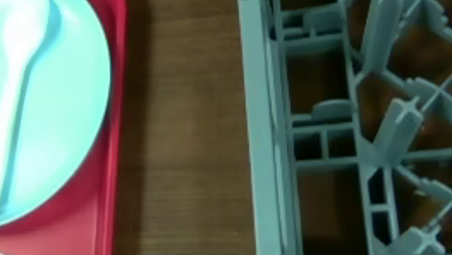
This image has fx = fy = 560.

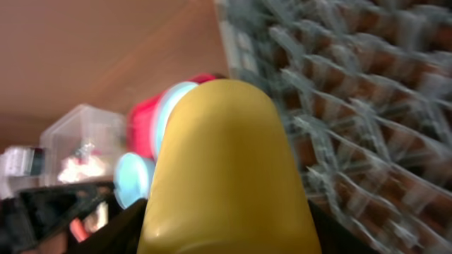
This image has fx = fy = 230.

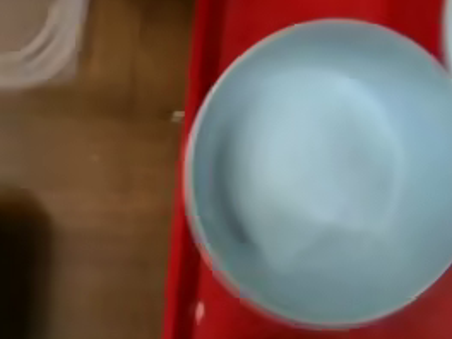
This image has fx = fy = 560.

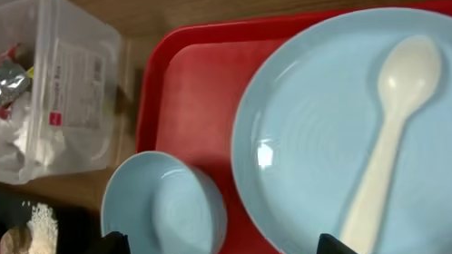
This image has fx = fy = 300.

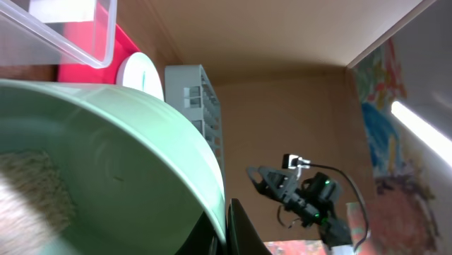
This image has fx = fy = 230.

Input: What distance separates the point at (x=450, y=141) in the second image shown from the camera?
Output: 212 mm
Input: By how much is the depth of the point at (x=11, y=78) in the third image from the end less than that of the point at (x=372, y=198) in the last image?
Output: 794 mm
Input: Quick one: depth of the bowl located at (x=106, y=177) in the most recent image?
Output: 138 mm
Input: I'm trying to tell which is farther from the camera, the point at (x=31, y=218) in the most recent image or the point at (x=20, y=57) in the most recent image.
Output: the point at (x=20, y=57) in the most recent image
